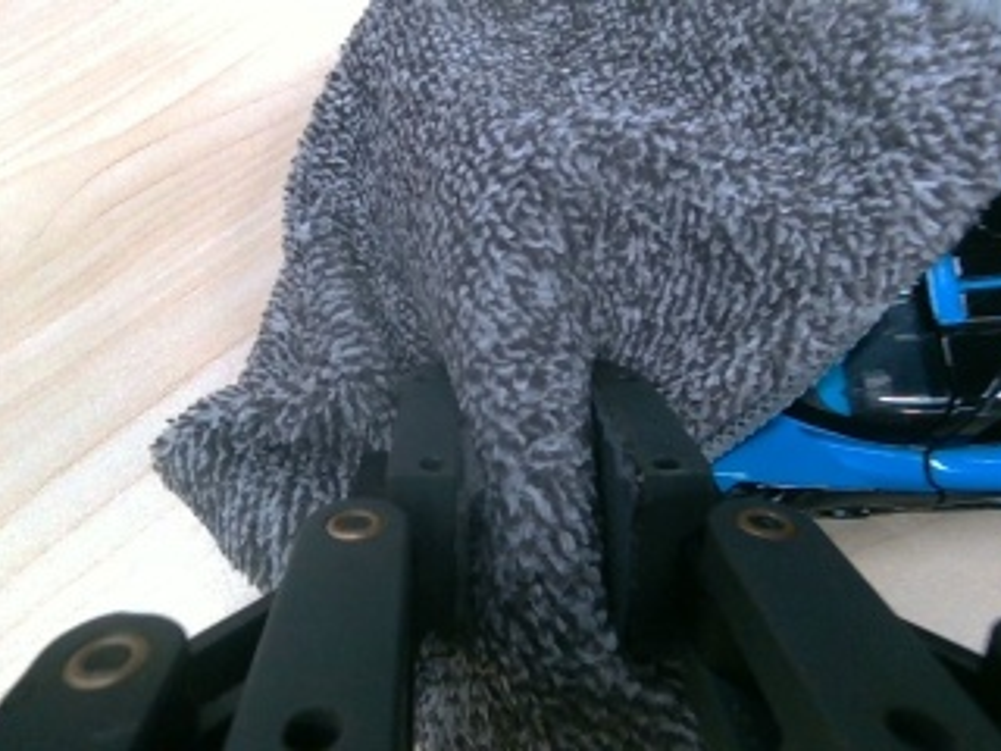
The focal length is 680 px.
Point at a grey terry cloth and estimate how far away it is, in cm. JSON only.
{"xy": [652, 186], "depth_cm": 9.2}
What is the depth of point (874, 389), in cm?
10.9
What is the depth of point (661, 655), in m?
0.076
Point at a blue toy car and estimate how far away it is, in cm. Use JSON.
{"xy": [961, 414], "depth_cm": 10.6}
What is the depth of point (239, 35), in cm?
16.3
